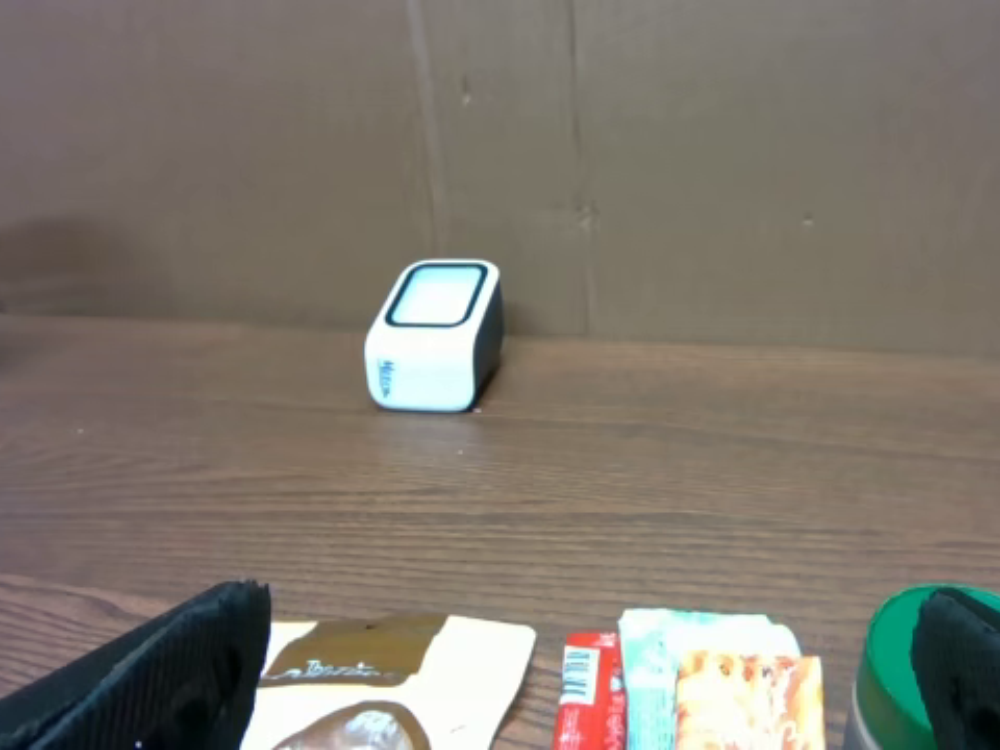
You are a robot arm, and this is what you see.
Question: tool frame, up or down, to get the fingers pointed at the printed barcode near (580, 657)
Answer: Down.

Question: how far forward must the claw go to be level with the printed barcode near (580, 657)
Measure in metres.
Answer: 0.152 metres.

